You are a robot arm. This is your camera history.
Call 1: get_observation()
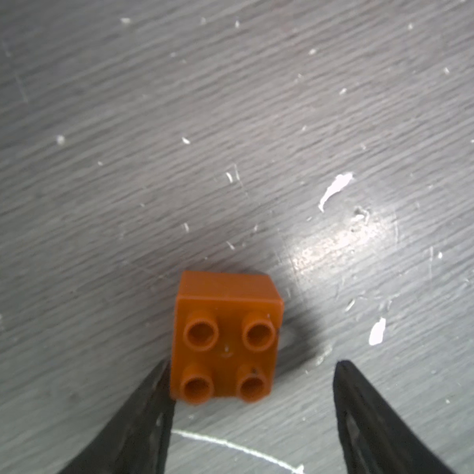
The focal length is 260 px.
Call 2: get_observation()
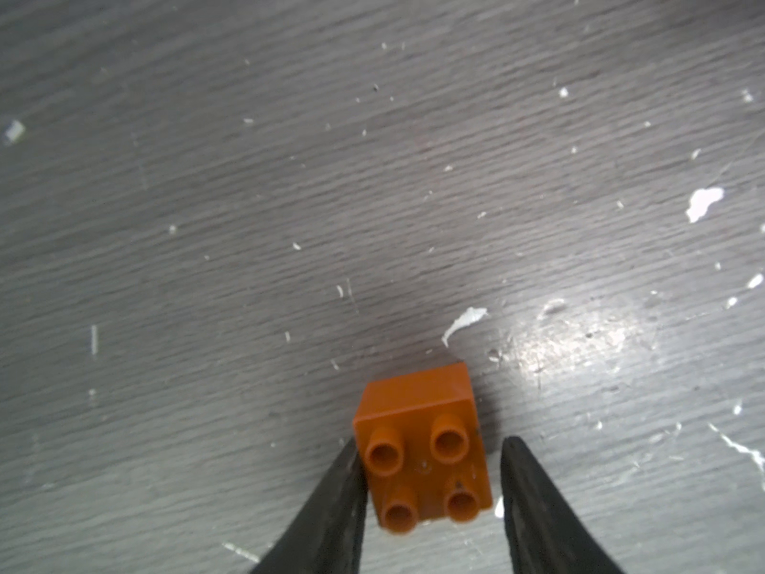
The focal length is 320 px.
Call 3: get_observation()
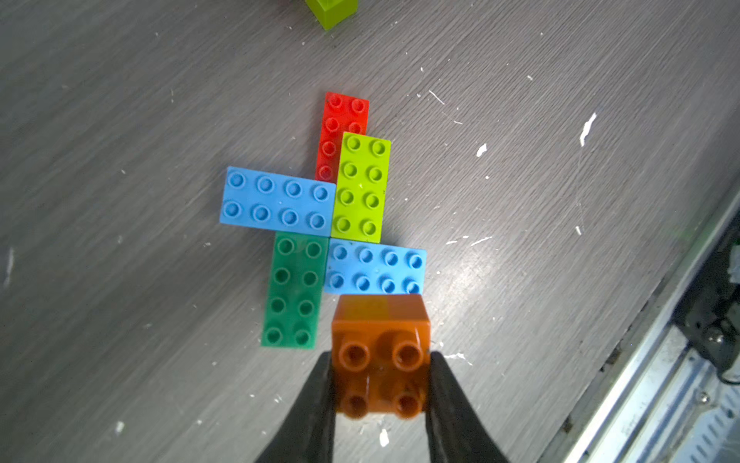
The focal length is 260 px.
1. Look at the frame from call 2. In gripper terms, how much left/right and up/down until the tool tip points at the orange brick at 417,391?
Left by 0.003 m, up by 0.025 m.
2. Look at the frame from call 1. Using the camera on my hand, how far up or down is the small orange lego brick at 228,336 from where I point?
Up by 0.029 m.
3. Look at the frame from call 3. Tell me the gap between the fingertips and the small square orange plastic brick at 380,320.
0.026 m.
